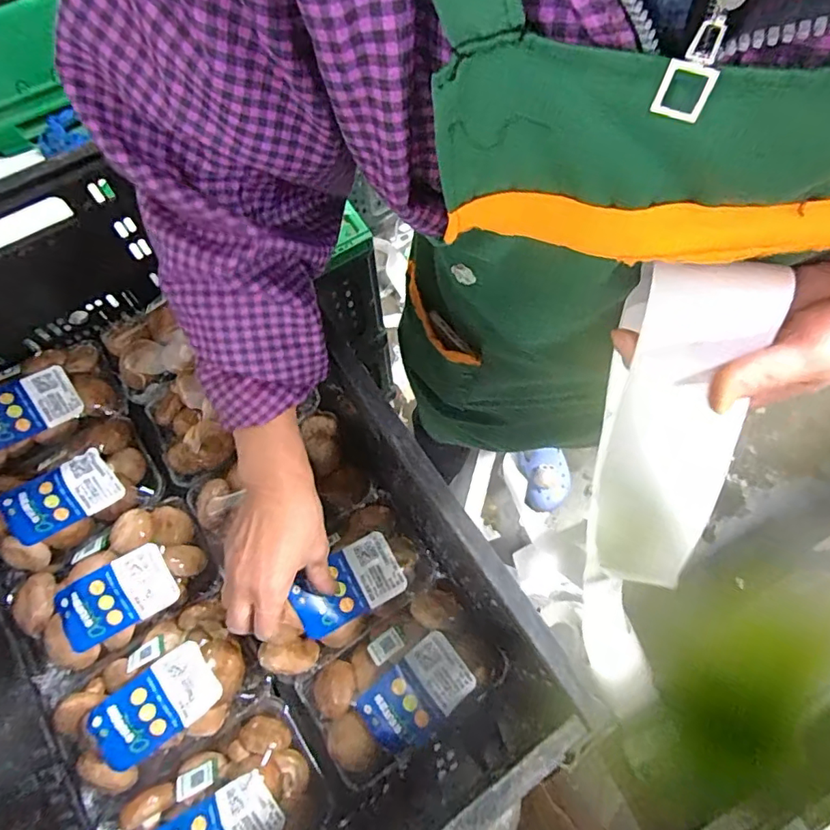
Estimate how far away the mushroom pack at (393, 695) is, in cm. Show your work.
Endpoints: (332, 761), (484, 639)
Physical size ≈ 17.5 cm
Size in the image = sqrt((484 - 332)^2 + (761 - 639)^2) = 195 px
Focal length ≈ 530 px
Depth = focal length * physical size / size in the image = 530 * 17.5 / 195 = 47.6 cm
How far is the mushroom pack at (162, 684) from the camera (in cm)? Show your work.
Endpoints: (77, 764), (245, 657)
Physical size ≈ 18.0 cm
Size in the image = sqrt((245 - 77)^2 + (764 - 657)^2) = 199 px
Depth = focal length * physical size / size in the image = 530 * 18.0 / 199 = 47.9 cm
